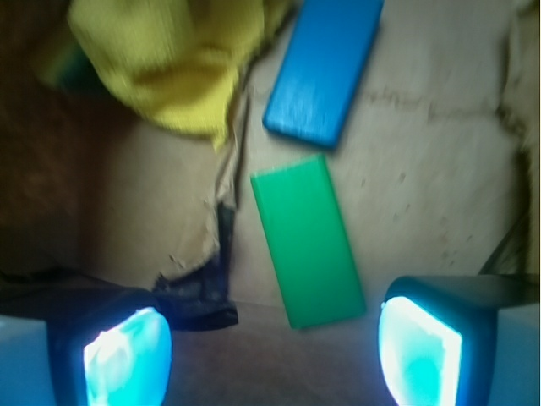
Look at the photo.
the green block at (x=296, y=198) maximum length: 6.0cm
breadth of the green block at (x=296, y=198): 2.9cm
the green block at (x=296, y=198) depth estimate: 10.4cm
measured depth of the blue block at (x=335, y=31): 9.8cm
